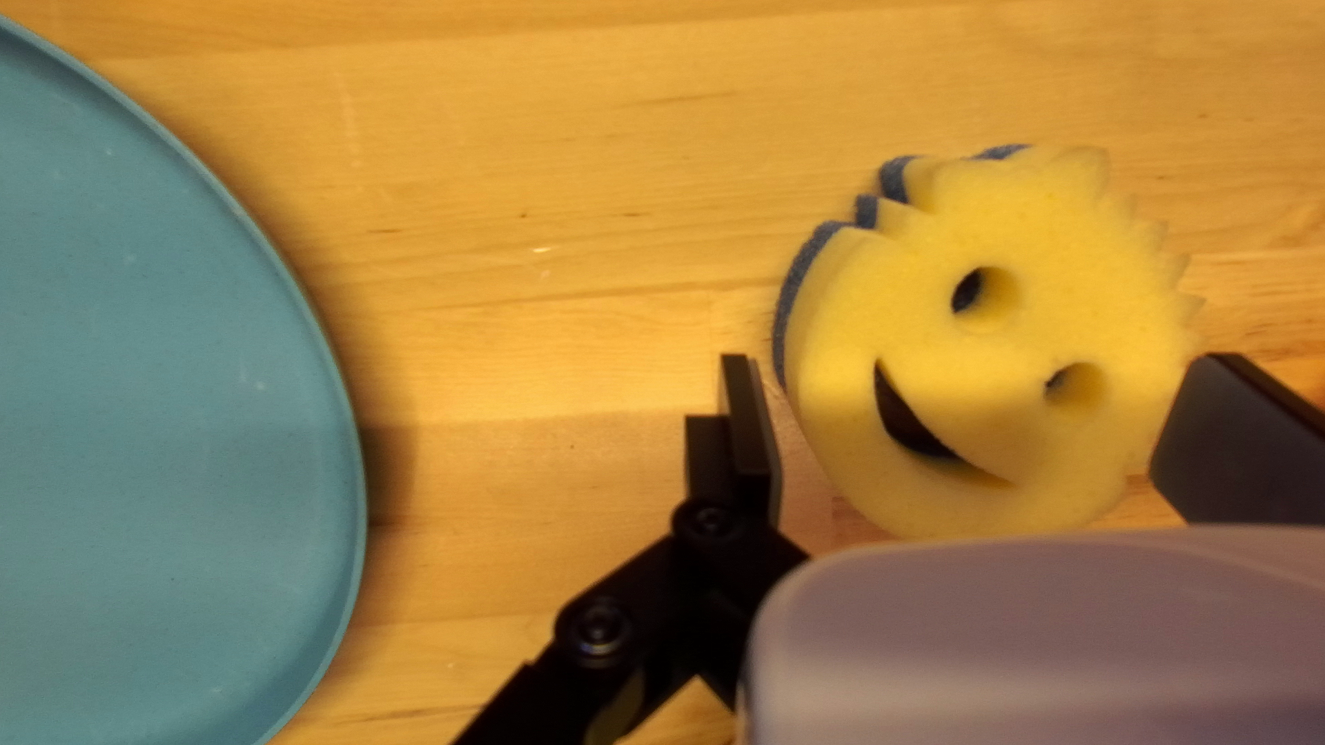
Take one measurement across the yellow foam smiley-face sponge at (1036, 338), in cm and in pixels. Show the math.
Actual size ≈ 9.9 cm
Opposite edges: (776, 354), (1192, 329)
Apparent size = √((1192 − 776)² + (354 − 329)²) = 417 px
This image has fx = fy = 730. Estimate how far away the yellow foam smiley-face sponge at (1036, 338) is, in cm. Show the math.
Distance = focal length × actual size / apparent size = 730 × 9.9 / 417 = 17.3 cm
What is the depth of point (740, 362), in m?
0.134
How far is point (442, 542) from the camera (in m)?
0.235
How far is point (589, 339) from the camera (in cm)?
21.6
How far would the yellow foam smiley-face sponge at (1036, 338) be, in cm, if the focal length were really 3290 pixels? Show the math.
Distance = focal length × actual size / apparent size = 3290 × 9.9 / 417 = 78.1 cm
